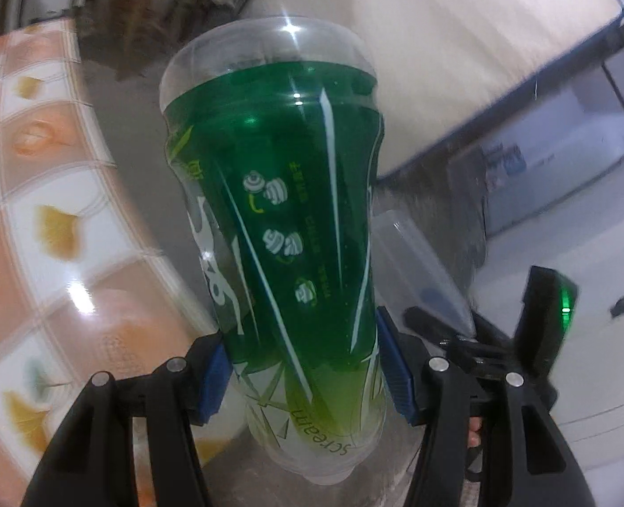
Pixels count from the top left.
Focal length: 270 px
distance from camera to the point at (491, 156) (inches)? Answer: 141.1
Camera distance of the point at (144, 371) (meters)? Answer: 0.136
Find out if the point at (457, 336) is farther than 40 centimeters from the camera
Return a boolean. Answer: False
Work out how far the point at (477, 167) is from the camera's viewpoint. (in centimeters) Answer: 320.2
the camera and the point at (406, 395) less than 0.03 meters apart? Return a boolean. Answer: False
